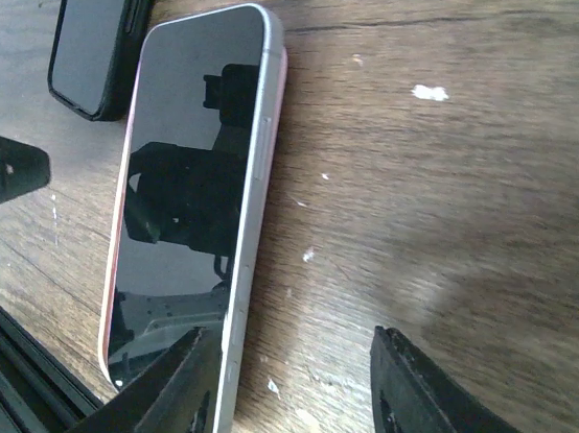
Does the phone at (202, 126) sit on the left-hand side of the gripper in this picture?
yes
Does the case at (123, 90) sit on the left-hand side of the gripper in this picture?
yes
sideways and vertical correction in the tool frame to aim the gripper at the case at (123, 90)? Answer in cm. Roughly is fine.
The in-plane displacement from the gripper axis to the case at (123, 90) amounts to 8 cm left and 4 cm up.
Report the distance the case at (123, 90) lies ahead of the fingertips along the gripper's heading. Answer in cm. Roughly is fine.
13 cm forward.
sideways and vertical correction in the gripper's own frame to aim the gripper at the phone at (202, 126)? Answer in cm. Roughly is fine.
The gripper should go 3 cm left and 4 cm up.
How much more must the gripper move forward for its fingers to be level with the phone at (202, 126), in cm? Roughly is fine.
Close to 6 cm.
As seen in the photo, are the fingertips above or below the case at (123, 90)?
In the photo, the fingertips are below the case at (123, 90).
